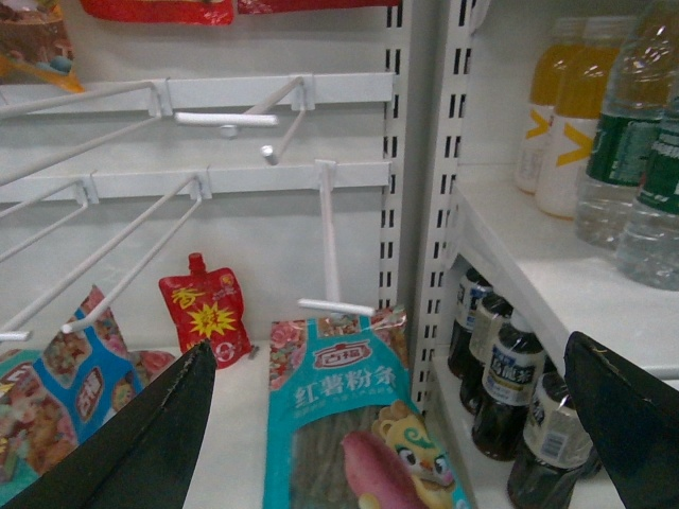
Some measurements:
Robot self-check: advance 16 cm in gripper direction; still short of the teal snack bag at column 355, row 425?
yes
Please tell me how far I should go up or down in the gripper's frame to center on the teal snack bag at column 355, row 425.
down 30.3 cm
